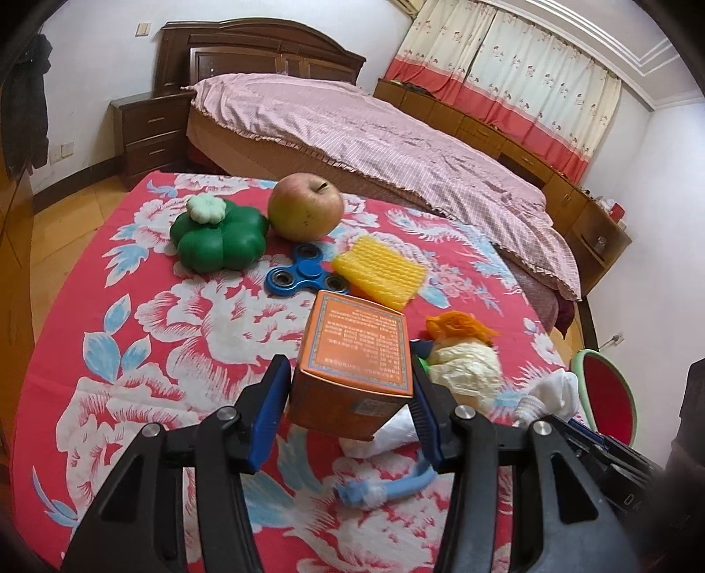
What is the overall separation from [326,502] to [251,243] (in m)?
0.20

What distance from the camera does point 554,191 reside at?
2038 mm

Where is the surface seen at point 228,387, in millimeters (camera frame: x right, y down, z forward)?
(-77, 61, 153)

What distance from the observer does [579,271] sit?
73.00 inches

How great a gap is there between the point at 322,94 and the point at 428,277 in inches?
67.35

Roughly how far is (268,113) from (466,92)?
2.71 metres

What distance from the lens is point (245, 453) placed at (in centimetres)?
6.3

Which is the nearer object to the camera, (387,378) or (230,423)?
(230,423)

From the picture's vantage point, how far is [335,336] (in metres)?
0.10

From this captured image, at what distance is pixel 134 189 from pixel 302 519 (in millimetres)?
397

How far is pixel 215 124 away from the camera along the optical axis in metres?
0.96

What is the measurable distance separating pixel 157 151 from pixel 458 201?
4.847 ft

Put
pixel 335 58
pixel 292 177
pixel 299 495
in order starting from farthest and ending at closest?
1. pixel 335 58
2. pixel 292 177
3. pixel 299 495

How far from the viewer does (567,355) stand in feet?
4.03

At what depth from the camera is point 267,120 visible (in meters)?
0.88

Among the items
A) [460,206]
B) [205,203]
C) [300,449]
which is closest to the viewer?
[300,449]

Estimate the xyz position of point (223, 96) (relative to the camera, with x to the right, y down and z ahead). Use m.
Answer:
(-0.627, -0.974, 0.981)

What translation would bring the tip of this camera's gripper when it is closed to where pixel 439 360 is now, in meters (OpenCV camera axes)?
(0.061, 0.012, 0.041)

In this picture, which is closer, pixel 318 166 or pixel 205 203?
pixel 205 203

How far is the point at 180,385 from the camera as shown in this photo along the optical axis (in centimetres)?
14.1

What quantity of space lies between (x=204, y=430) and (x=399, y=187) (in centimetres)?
76.3

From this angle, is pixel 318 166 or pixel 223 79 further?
pixel 223 79

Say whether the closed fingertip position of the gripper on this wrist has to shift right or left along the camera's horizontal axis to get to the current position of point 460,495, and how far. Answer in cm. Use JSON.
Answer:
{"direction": "right", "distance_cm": 2.6}

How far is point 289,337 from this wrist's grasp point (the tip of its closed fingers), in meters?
0.08

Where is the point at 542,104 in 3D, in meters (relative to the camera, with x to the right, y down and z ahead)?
(2.159, -2.090, 1.872)

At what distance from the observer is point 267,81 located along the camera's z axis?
123.6 centimetres

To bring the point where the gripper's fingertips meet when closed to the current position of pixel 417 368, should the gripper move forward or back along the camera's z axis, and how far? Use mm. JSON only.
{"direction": "back", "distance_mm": 25}
